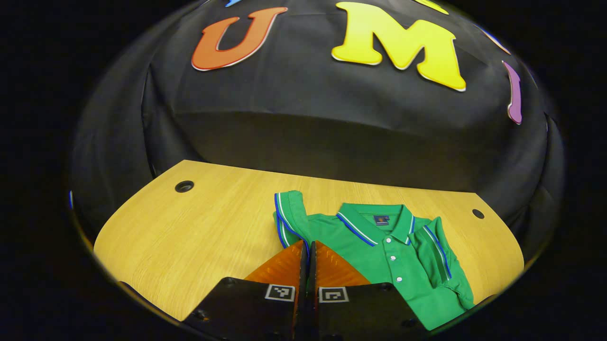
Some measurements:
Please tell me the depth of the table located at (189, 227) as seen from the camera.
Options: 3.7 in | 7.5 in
7.5 in
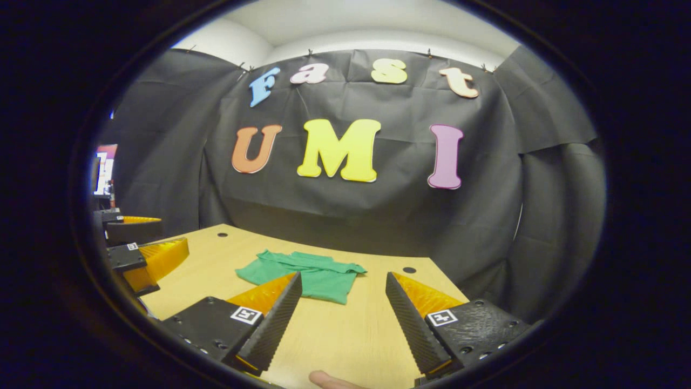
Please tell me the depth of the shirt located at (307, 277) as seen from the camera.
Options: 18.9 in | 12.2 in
18.9 in
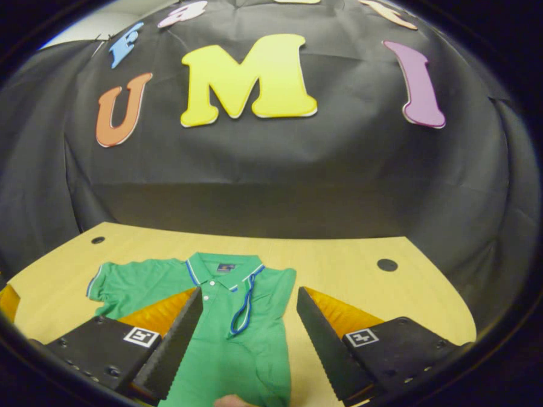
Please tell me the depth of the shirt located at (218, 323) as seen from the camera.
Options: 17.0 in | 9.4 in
9.4 in
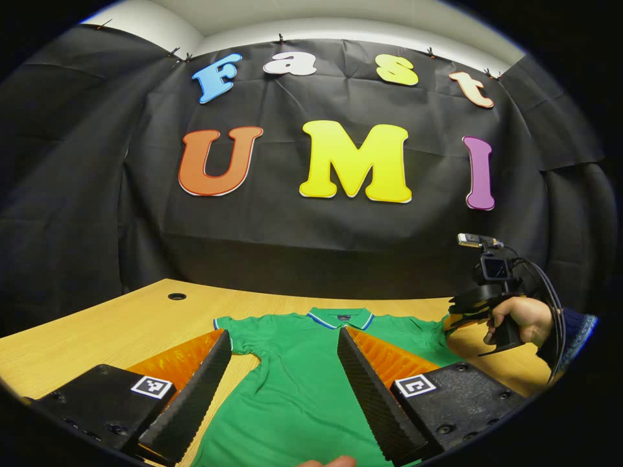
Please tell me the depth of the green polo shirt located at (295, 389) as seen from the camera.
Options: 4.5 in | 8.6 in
8.6 in
